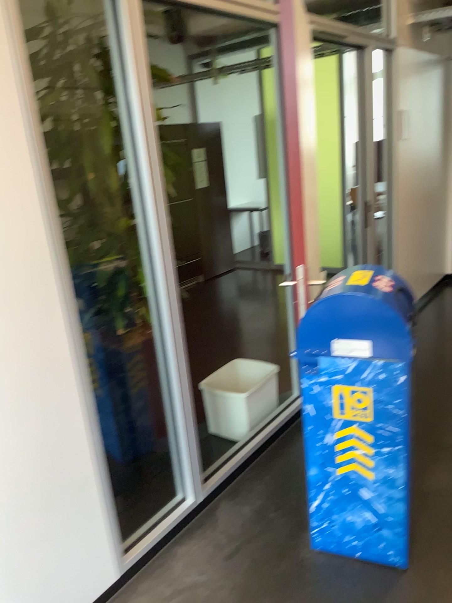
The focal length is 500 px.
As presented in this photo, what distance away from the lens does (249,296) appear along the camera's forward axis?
2840 millimetres

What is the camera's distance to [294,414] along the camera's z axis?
290cm

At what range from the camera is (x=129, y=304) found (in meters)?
2.32

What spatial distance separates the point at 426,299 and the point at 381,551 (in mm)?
977

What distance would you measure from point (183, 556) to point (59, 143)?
1789mm

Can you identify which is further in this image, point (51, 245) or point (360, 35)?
point (360, 35)

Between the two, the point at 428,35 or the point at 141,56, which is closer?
the point at 141,56

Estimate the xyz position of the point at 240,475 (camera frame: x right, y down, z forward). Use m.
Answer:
(0.08, 0.91, 2.52)

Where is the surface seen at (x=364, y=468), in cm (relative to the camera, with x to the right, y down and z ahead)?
(51, 63, 181)

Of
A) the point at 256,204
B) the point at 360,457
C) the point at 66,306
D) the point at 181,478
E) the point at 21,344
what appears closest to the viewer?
the point at 21,344

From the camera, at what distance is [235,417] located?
275 centimetres

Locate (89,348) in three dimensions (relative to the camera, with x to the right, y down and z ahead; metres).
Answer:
(-0.61, 0.24, 2.25)

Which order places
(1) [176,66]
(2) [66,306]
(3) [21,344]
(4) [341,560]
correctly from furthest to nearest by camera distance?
1. (1) [176,66]
2. (4) [341,560]
3. (2) [66,306]
4. (3) [21,344]

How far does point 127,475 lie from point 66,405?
1001 millimetres

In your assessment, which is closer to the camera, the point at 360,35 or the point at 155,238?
the point at 155,238

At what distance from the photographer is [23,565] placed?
1.56 m

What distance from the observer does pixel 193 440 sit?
2.14m

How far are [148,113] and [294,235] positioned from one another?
2.48 feet

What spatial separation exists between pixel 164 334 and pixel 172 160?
37.8 inches

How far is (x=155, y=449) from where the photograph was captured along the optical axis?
2586 millimetres

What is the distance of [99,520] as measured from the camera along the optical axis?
1783 mm

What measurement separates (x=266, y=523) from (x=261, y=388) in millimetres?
806

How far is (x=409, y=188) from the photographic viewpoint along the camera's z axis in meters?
4.16
